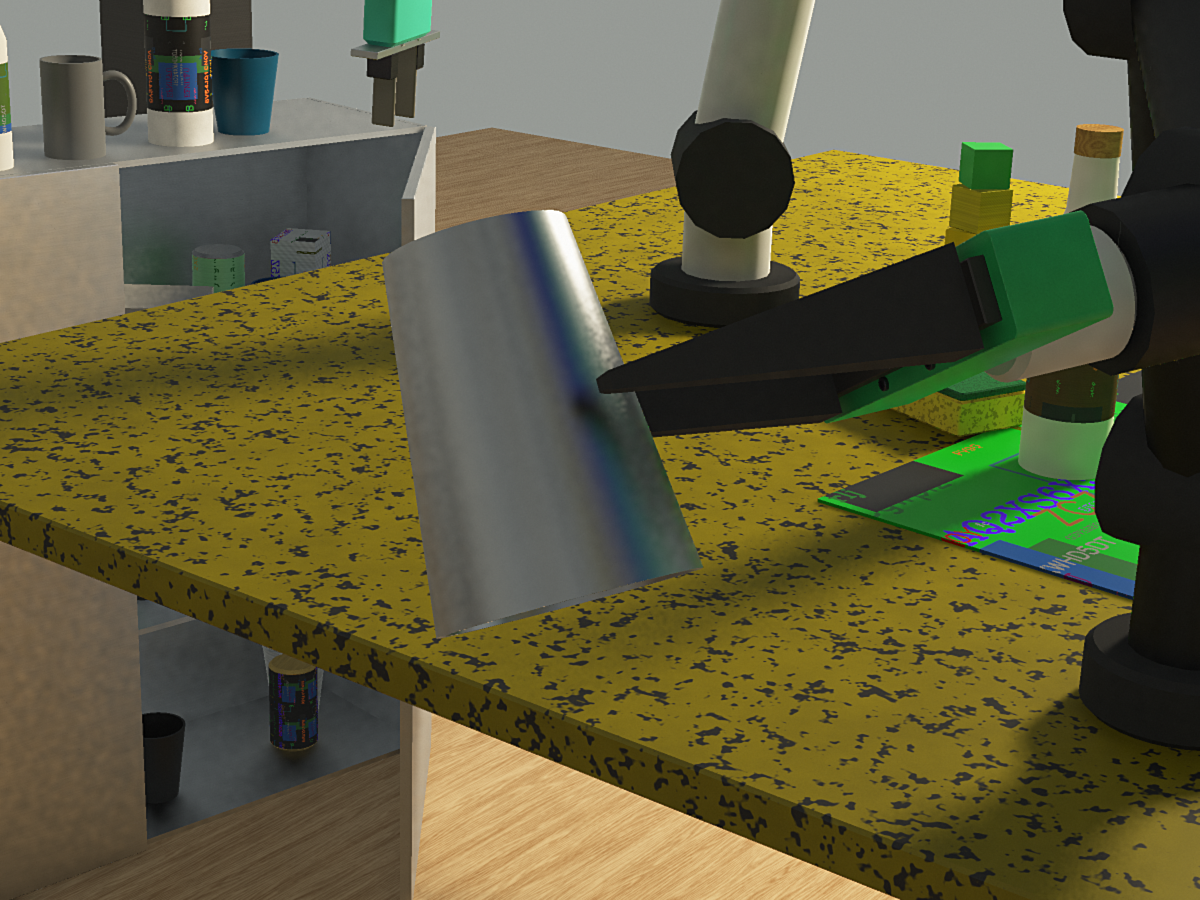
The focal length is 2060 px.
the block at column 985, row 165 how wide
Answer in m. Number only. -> 0.04
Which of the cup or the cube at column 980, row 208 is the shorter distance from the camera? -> cup
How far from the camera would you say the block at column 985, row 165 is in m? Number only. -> 1.78
